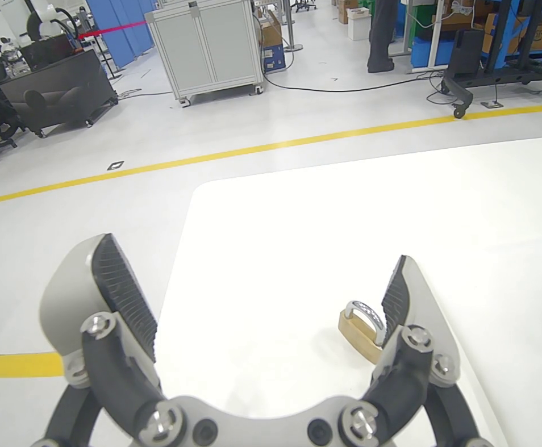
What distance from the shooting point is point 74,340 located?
0.271ft

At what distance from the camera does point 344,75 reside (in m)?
3.003

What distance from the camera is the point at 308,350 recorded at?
9.69 inches

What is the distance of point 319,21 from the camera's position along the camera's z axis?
18.123 ft

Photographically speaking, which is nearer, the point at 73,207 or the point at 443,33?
the point at 73,207

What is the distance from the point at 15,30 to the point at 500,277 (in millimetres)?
4991

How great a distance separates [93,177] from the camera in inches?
87.92

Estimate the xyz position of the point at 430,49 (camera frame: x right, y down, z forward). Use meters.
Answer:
(1.439, -1.567, 2.477)

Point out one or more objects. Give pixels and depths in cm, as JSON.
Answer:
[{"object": "padlock", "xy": [361, 336], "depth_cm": 22.2}]

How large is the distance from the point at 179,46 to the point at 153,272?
2564mm

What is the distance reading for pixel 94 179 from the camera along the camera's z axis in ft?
7.219

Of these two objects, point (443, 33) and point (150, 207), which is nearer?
point (150, 207)

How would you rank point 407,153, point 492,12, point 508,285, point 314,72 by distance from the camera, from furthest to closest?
point 314,72, point 492,12, point 407,153, point 508,285

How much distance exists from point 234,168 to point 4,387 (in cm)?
167.1

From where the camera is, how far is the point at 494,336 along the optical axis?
0.225 metres

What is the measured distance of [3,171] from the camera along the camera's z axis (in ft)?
8.968

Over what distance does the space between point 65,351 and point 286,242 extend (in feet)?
0.933

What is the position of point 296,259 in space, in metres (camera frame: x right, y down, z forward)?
(0.031, 0.044, 0.327)
